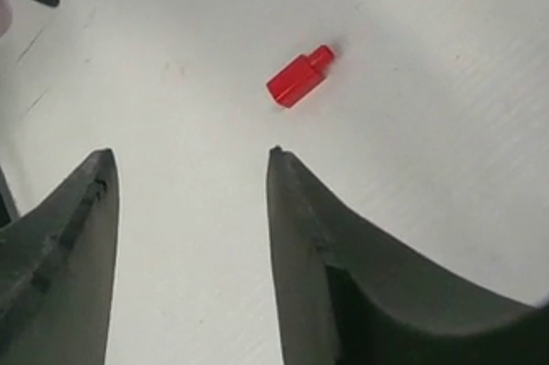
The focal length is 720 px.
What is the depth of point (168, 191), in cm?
37.7
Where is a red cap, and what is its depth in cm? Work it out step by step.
Position in the image: (301, 75)
Edges: (274, 98), (333, 49)
Apparent size = sqrt((333 - 274)**2 + (98 - 49)**2) = 77 px
True size ~ 3.5 cm
Depth = focal length * true size / apparent size = 720 * 3.5 / 77 = 32.7 cm
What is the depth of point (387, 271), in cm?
8.3
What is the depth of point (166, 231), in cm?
37.1
